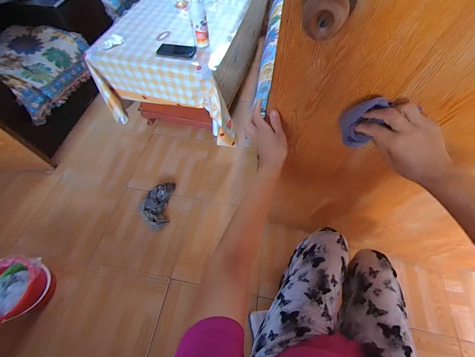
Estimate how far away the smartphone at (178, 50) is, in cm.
93.2
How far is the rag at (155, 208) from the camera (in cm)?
110.4
